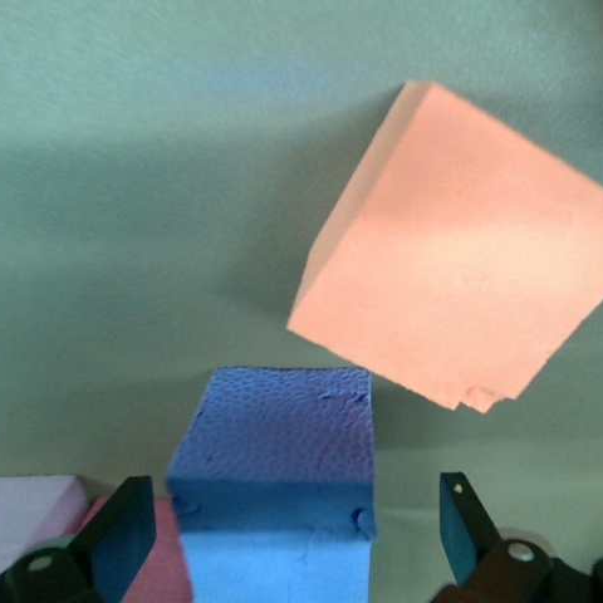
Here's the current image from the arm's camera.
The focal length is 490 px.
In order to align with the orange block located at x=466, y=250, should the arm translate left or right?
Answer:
Right
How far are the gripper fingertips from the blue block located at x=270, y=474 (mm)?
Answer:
About 31 mm
